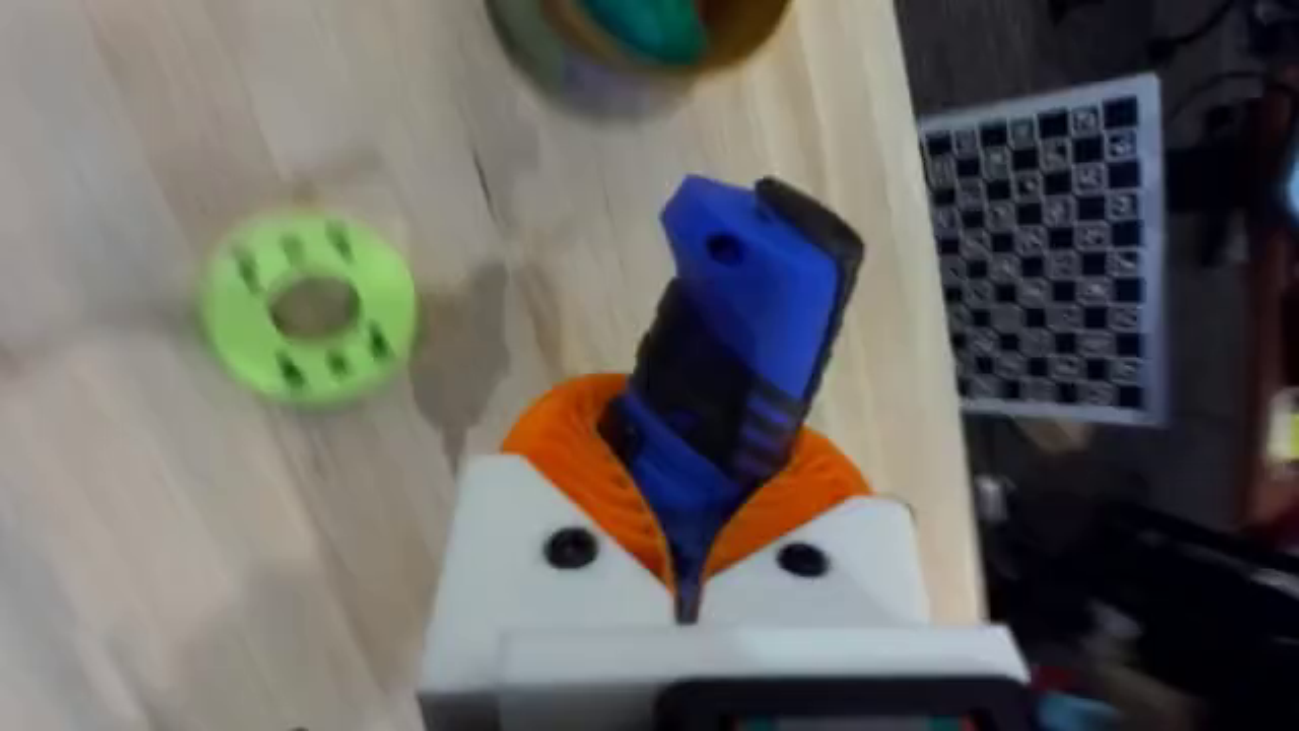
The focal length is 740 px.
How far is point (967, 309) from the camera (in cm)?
151.2
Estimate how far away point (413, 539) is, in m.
0.387
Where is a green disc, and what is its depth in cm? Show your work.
Position in the image: (309, 346)
Opposite edges: (309, 212), (309, 403)
Size in the image = 403 - 212 = 191 px
Physical size ≈ 8.5 cm
Distance from the camera = focal length · physical size / size in the image = 740 · 8.5 / 191 = 32.9 cm
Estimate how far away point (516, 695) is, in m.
0.094
